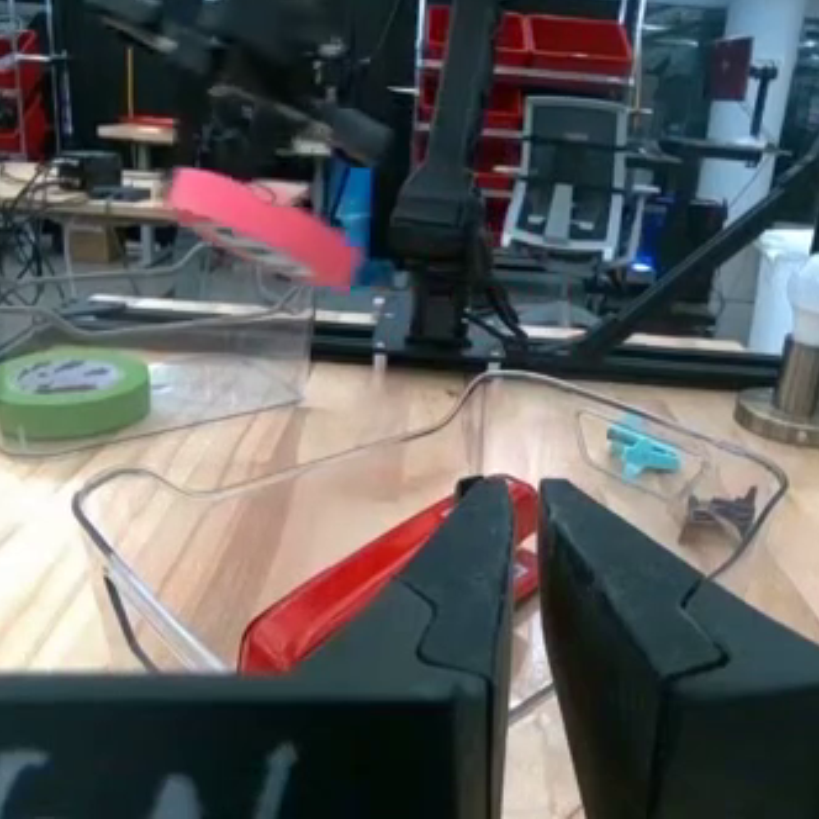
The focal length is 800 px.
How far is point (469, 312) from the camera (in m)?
0.776
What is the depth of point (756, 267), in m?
0.832
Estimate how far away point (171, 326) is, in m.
0.574
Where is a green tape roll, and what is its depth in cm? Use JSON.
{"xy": [67, 390], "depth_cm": 54.8}
